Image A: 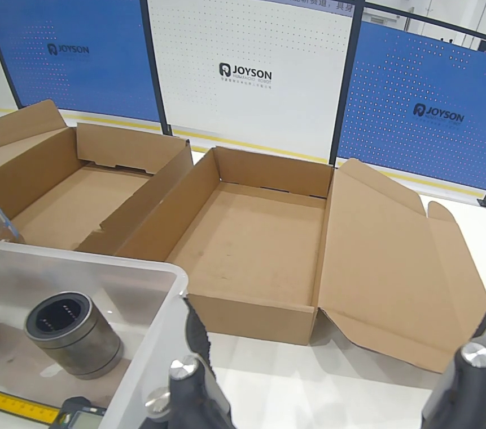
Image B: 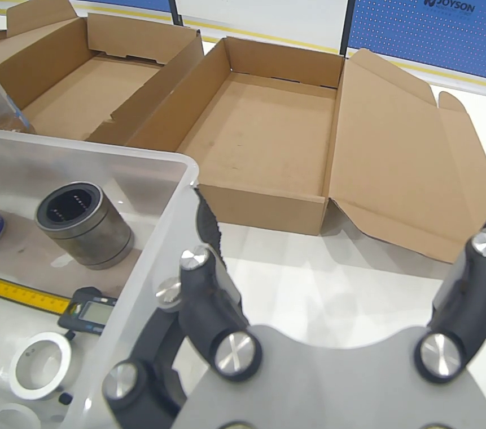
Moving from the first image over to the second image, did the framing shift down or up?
down
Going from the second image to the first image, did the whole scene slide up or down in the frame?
down
